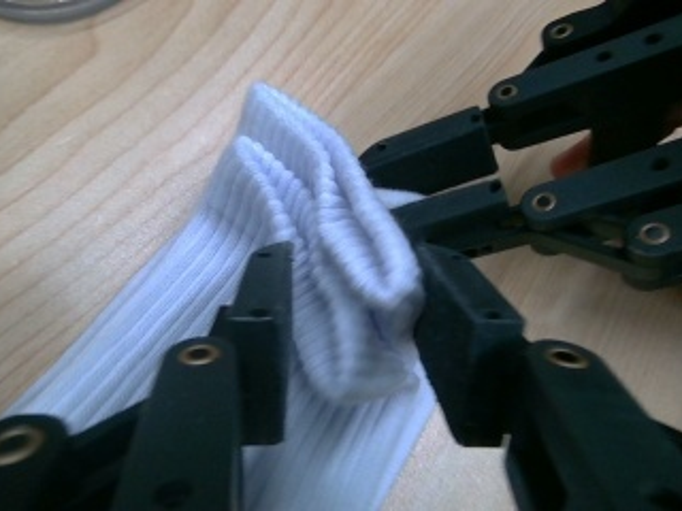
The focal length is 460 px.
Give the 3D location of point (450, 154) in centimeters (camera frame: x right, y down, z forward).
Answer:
(3.0, -2.8, 13.1)

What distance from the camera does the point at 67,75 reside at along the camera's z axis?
0.14m

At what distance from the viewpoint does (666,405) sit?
155 millimetres

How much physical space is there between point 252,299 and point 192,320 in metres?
0.04

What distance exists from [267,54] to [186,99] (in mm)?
37

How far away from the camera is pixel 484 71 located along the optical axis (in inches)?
7.71

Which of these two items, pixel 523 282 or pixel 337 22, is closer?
pixel 523 282

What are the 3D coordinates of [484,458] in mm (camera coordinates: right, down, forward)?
(40, 57, 131)

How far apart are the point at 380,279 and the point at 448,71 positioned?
0.425 ft

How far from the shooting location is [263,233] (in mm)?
118

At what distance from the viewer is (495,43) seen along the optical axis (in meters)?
0.20

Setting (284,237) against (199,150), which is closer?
(284,237)

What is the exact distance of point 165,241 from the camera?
126 mm

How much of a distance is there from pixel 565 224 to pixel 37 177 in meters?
0.14

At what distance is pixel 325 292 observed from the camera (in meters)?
0.10

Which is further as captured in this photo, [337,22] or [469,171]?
[337,22]

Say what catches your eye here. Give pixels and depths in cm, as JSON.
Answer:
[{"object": "sock", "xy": [316, 213], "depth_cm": 10.7}]

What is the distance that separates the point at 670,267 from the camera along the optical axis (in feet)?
0.34
